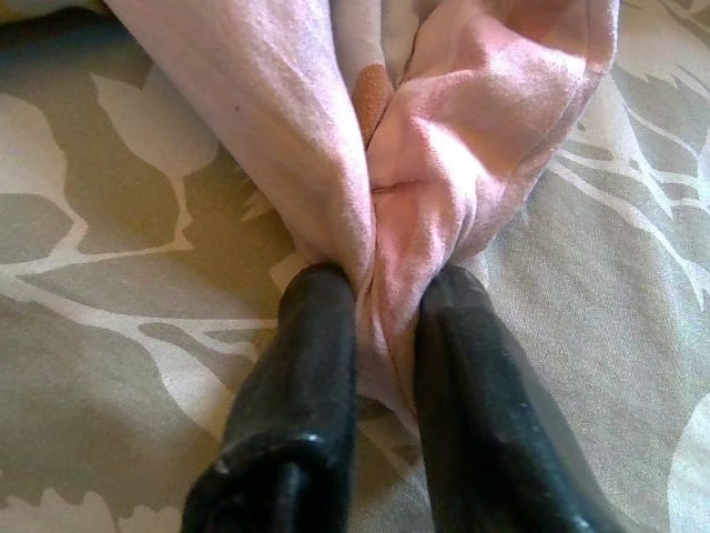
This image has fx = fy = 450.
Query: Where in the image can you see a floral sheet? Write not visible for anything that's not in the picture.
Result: <111, 278>
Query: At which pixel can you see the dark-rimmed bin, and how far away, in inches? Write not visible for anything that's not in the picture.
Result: not visible
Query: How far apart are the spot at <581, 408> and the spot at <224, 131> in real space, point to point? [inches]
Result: Going straight from the spot at <581, 408> to the spot at <224, 131> covers 3.8 in.
